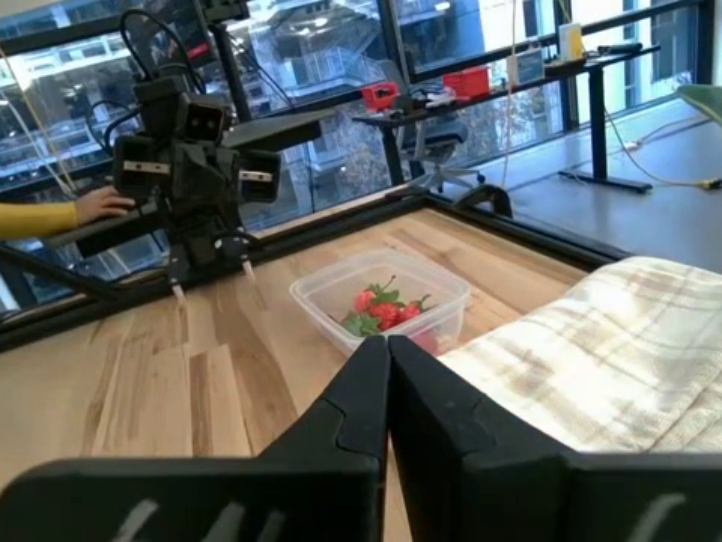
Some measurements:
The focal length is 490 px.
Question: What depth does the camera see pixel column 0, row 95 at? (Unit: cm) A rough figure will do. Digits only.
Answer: 269

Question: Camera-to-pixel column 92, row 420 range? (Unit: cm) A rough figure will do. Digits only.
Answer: 46

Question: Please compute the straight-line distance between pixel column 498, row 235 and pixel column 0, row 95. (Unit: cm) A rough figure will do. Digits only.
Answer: 317

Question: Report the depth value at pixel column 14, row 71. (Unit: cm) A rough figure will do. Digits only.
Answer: 265

